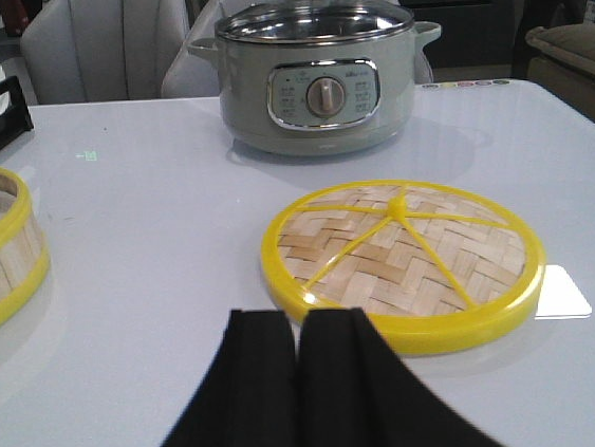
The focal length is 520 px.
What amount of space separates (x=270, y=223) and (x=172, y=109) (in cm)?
43.5

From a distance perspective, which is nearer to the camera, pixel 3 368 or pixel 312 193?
pixel 3 368

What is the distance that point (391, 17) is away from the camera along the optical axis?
0.610m

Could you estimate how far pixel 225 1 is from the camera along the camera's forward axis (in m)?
0.966

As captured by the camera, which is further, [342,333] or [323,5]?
[323,5]

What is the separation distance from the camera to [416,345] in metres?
0.336

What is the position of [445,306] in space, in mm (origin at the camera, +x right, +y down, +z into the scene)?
(98, 55, 348)

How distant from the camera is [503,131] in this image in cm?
66.6

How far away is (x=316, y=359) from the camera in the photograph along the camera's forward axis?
0.099m

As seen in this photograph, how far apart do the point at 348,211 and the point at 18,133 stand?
546mm

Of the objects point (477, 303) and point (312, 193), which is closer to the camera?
point (477, 303)

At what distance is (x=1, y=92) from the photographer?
2.265ft

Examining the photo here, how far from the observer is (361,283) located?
0.366 m

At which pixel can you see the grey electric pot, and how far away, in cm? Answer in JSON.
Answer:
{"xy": [315, 72], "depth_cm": 53.5}

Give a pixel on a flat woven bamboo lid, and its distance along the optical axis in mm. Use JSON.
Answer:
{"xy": [401, 265], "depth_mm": 372}

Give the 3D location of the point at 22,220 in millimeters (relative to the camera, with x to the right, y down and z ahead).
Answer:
(-216, -3, 409)

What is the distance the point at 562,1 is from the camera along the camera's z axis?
177.9cm

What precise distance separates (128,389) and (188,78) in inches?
27.37

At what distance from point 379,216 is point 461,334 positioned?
12.1 centimetres
